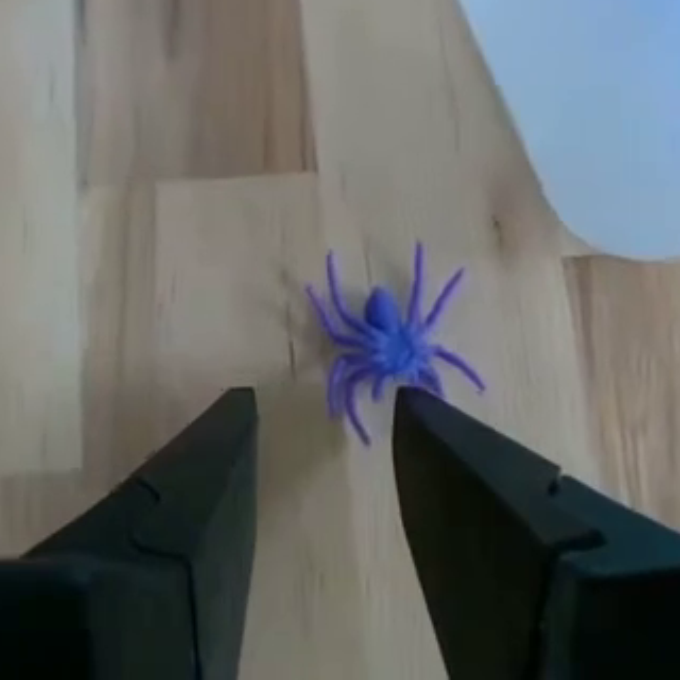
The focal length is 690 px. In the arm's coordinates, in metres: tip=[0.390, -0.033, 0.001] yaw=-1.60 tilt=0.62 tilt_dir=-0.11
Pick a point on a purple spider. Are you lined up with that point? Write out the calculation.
Purple spider: at (385, 341)
Where the gripper would land if it went straight down: (330, 417)
Error right in the picture ~ 0.010 m
Error up in the picture ~ 0.013 m
Picture right, in the arm's axes = (cos(yaw), sin(yaw)) = (cos(-1.60), sin(-1.60)) = (-0.029, -1.000)
Picture up, in the arm's axes = (-sin(yaw), cos(yaw)) = (1.000, -0.029)
Move = error right * picture right + error up * picture up = 0.010 * (-0.029, -1.000) + 0.013 * (1.000, -0.029) = (0.013, -0.010) m
Target = tip + move = (0.390, -0.033) + (0.013, -0.010) = (0.403, -0.043) m
Length of the move = sqrt(0.013**2 + (-0.010)**2) = 0.016 m
Lined up (within 0.02 m)? 0.016 < 0.02, so yes
